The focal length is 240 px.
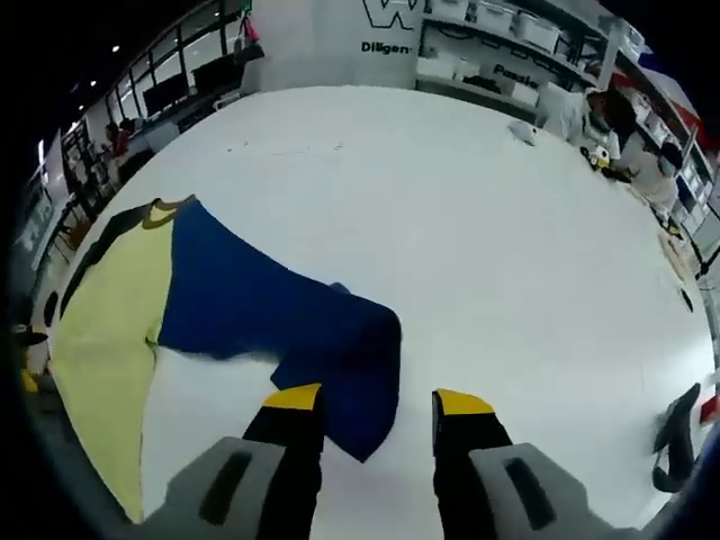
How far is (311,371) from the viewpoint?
15.1cm

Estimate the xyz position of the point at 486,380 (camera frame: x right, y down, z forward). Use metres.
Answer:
(0.085, 0.074, 0.152)

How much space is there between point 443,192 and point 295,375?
0.254m

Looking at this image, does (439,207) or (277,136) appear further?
(277,136)

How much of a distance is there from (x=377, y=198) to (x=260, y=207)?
0.138 metres

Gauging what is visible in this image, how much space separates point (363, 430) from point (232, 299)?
0.145m

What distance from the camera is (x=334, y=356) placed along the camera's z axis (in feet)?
0.491

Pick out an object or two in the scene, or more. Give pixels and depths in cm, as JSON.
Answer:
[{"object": "blue sleeve", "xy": [280, 326], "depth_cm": 16.2}]

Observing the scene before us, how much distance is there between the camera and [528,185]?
30.5 centimetres

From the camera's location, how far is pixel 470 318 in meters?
0.179

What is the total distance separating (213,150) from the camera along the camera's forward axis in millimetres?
365

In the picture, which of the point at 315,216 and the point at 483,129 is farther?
the point at 483,129

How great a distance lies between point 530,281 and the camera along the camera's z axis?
0.659ft

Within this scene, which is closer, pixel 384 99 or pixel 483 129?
pixel 483 129

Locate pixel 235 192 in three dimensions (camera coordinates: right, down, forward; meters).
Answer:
(-0.186, -0.120, 0.268)

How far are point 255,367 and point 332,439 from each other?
7.6cm

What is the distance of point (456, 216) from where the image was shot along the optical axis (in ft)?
0.804

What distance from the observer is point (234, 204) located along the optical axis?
254 mm
